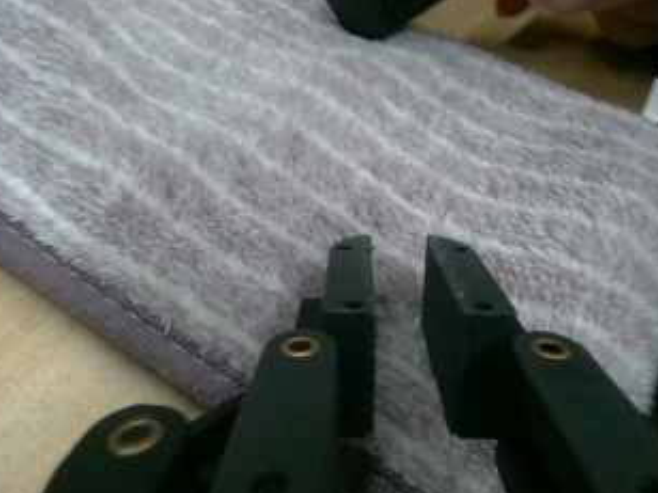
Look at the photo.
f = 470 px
(1) Is the distance from the camera to pixel (453,363) smaller than the distance from the camera to pixel (535,321)?
Solution: Yep
(2) Order pixel (575,304) and pixel (528,171) by distance to the camera: which is closest? Tell me briefly.
Solution: For pixel (575,304) versus pixel (528,171), closer to the camera is pixel (575,304).
(3) What's the distance to pixel (374,105) from the camera position? Tell me briefly.
Solution: In camera coordinates, pixel (374,105) has a depth of 14.1 centimetres.
(4) What's the straight distance from pixel (374,105) over to pixel (498,62)? Tell me briefly.
Solution: The straight-line distance between pixel (374,105) and pixel (498,62) is 5.3 centimetres.
(5) At what distance from the camera does pixel (498,62) appear? Tell me briefly.
Solution: Pixel (498,62) is at a depth of 15.8 centimetres.
